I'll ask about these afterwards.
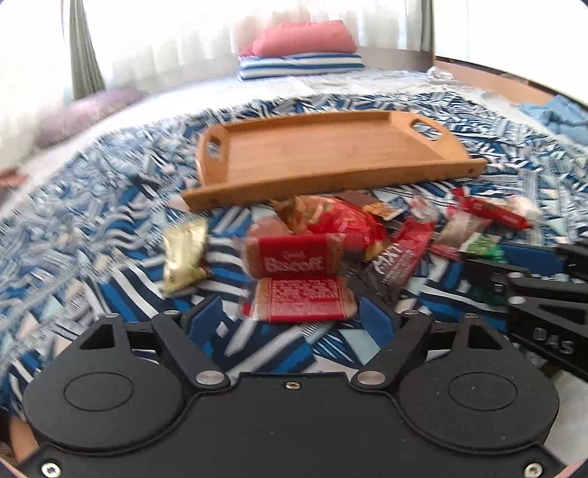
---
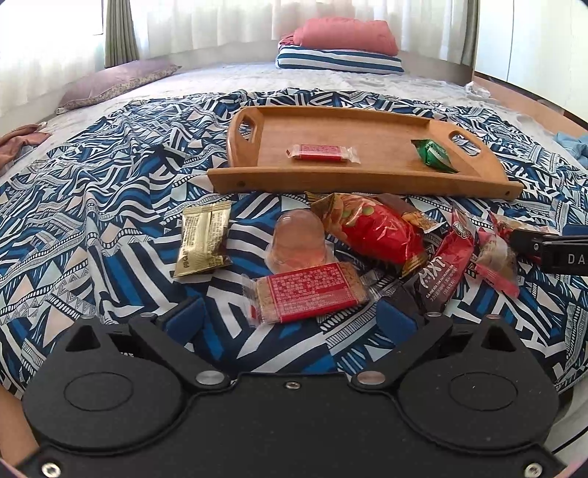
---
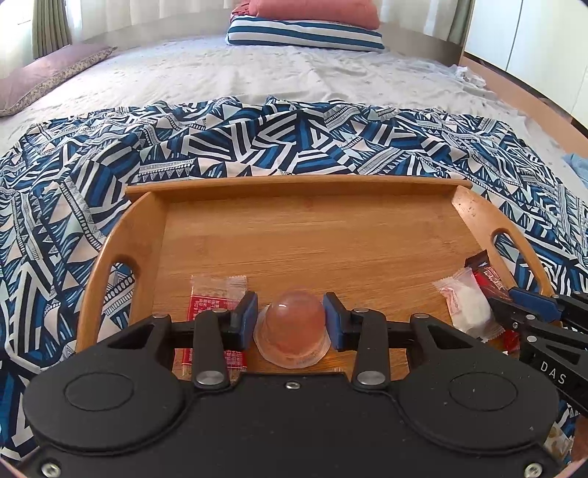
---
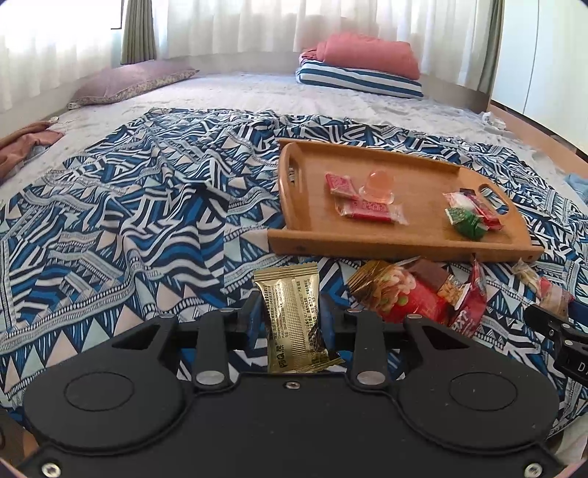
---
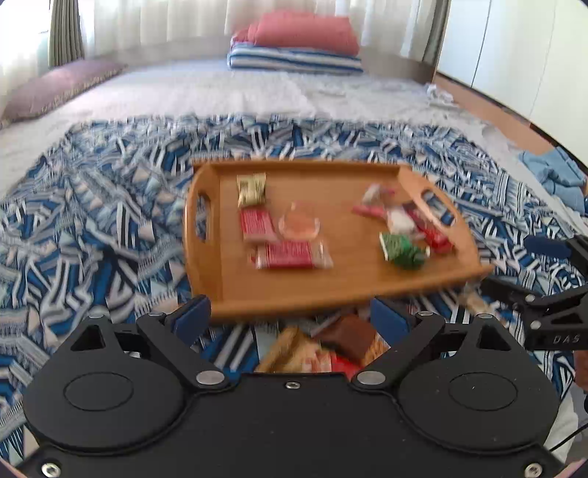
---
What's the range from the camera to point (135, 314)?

Looks like 22.2cm.

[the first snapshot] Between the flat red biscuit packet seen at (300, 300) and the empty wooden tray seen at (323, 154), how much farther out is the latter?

Looks like 18.7cm.

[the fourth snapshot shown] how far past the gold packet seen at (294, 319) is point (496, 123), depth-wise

By about 94.0cm.

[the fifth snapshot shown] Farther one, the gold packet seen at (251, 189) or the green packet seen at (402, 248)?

The gold packet lies farther out.

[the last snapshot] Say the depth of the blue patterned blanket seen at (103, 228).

The blue patterned blanket seen at (103, 228) sits about 29.2cm away.

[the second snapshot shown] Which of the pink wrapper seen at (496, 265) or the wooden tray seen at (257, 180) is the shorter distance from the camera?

Going with the pink wrapper.

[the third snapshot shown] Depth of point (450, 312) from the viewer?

Roughly 18.1cm.

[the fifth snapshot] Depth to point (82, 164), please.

The camera is 40.7cm from point (82, 164).

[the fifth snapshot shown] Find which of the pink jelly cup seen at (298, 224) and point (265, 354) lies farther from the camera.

I think the pink jelly cup seen at (298, 224).

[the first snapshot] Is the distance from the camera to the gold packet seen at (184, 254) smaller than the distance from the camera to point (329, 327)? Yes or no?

No

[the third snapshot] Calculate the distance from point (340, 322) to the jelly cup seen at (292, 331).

The distance is about 4.6cm.

